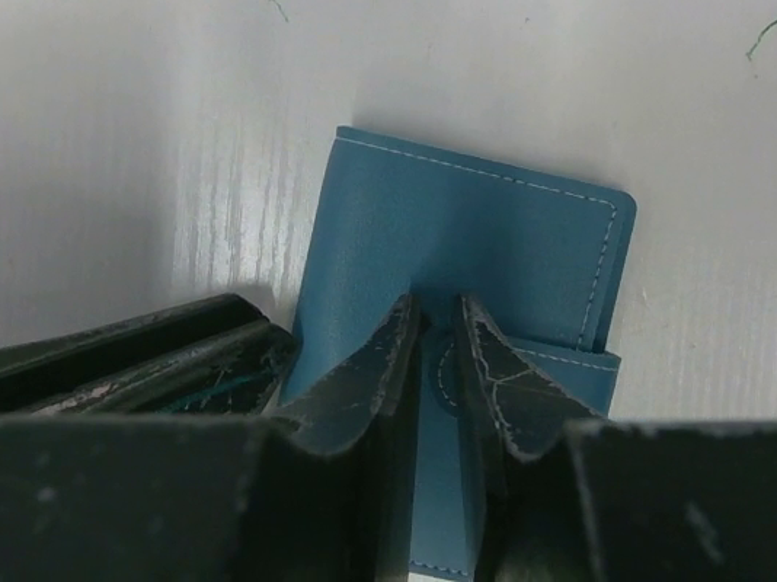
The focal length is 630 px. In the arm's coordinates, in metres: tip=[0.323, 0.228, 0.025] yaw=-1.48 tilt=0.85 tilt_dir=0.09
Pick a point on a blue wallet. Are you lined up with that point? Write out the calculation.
Blue wallet: at (443, 224)
Where the gripper would land if it went straight down: (436, 296)
Error right in the image ≈ 0.002 m
Error up in the image ≈ 0.019 m
Image right, in the arm's axes = (cos(yaw), sin(yaw)) = (cos(-1.48), sin(-1.48)) = (0.091, -0.996)
Image up, in the arm's axes = (-sin(yaw), cos(yaw)) = (0.996, 0.091)
Move = error right × image right + error up × image up = 0.002 × (0.091, -0.996) + 0.019 × (0.996, 0.091) = (0.019, 0.000) m
Target = tip + move = (0.323, 0.228) + (0.019, 0.000) = (0.342, 0.228) m
Length of the move = √(0.019² + 0.000²) = 0.019 m
Lined up (within 0.02 m)? 0.019 < 0.02, so yes
